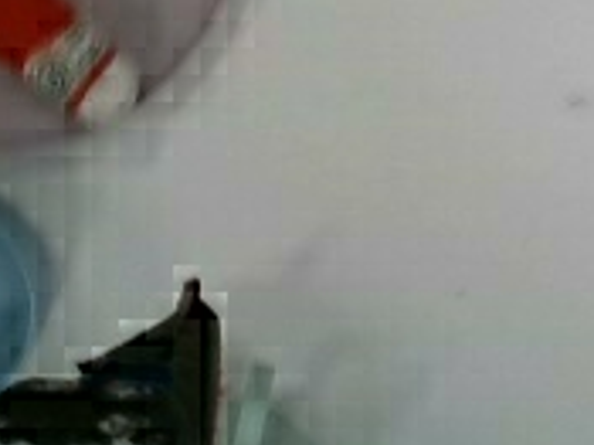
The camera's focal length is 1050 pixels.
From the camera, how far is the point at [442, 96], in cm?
51.2 cm or so.
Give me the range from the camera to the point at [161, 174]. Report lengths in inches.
Approximately 19.7 in.
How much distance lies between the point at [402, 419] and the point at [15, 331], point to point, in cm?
Around 18.9 cm, point to point.
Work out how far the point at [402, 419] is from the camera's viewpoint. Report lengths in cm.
Approximately 51.3 cm.
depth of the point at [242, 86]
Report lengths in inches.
Its depth is about 19.8 in.
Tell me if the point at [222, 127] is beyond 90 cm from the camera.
No.
